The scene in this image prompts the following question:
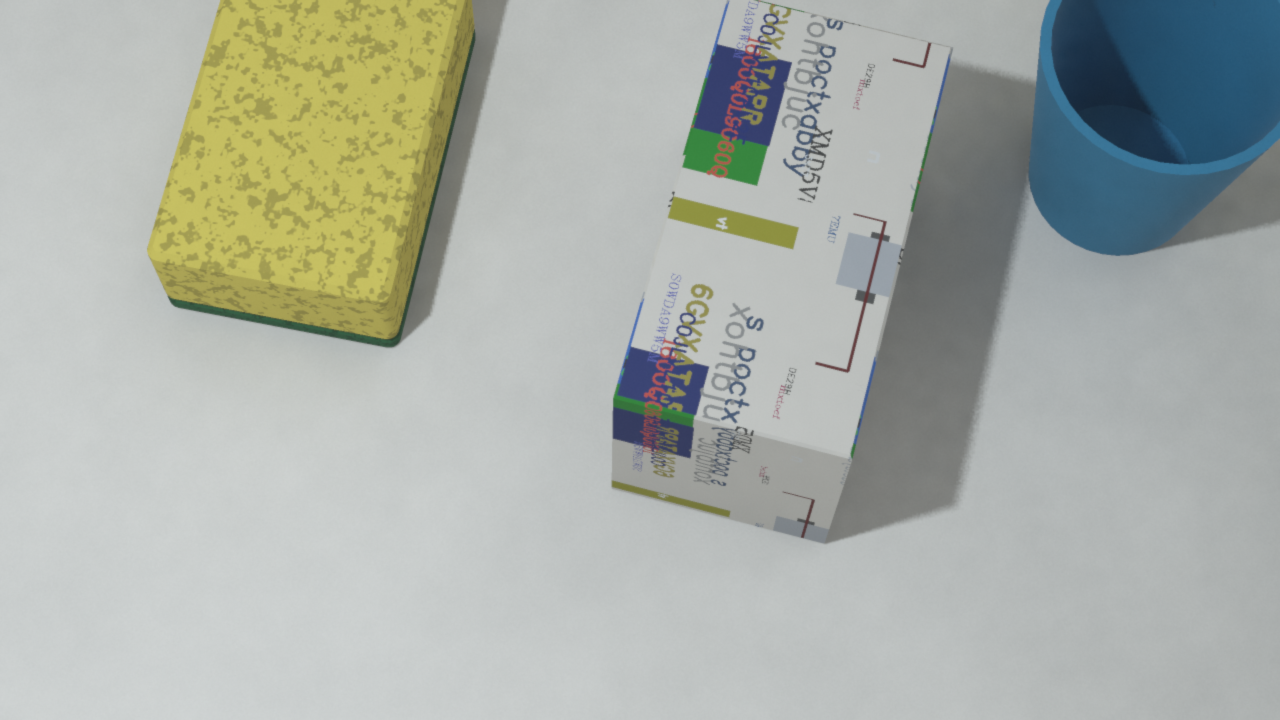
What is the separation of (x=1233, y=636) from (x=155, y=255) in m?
0.316

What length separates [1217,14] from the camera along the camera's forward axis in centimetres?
64.4

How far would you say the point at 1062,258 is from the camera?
2.233 ft

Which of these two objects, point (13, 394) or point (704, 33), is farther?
point (704, 33)

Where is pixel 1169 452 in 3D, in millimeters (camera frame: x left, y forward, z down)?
(-151, 660, 26)

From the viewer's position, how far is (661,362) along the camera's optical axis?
584 mm

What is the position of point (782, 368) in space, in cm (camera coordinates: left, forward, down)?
(-3.6, 58.4, 0.2)

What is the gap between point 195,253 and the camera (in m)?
0.635

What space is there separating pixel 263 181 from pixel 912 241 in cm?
19.0

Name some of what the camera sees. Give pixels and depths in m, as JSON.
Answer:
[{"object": "box", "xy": [776, 268], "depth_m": 0.593}]

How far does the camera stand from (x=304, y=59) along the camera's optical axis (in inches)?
25.85

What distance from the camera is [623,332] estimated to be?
2.199 ft

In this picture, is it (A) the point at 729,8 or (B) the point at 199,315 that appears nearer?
(A) the point at 729,8

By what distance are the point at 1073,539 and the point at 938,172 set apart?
0.387 feet

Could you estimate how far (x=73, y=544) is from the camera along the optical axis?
2.117 ft

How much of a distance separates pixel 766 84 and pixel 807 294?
0.061m

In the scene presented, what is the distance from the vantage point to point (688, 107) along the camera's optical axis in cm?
69.6

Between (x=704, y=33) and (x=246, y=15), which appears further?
(x=704, y=33)
